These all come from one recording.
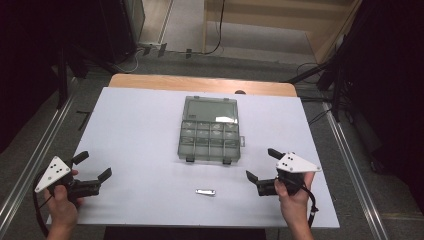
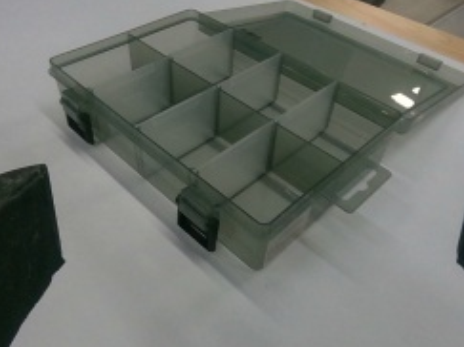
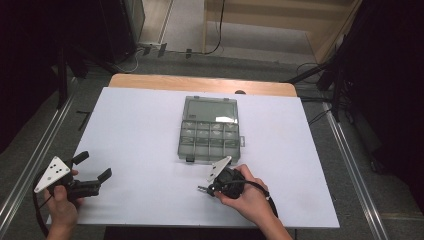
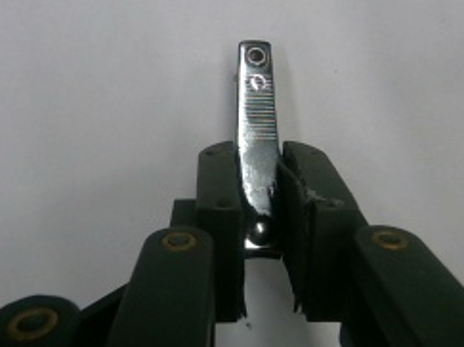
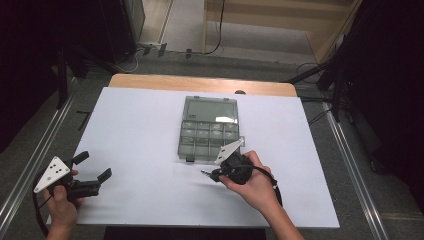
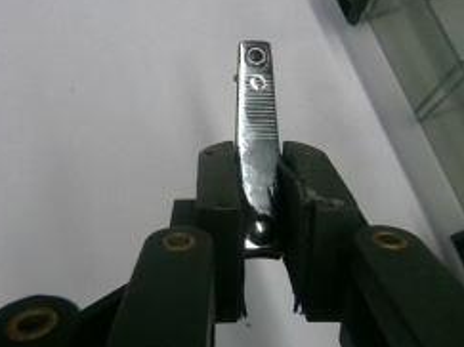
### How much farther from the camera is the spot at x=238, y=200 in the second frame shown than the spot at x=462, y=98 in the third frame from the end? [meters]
0.131 m

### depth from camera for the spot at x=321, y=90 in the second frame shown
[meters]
About 0.265 m

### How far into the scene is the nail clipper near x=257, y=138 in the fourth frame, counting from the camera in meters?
About 0.098 m

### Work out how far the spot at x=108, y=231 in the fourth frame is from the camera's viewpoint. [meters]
About 0.115 m

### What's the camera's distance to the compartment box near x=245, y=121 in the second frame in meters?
About 0.260 m

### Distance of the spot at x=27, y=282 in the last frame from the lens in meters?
About 0.156 m

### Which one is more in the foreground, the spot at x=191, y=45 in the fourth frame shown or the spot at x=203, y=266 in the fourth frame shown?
The spot at x=203, y=266 in the fourth frame shown

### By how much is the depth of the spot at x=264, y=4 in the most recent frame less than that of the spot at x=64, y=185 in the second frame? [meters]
0.072 m

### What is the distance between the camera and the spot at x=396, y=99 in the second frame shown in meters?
About 0.331 m

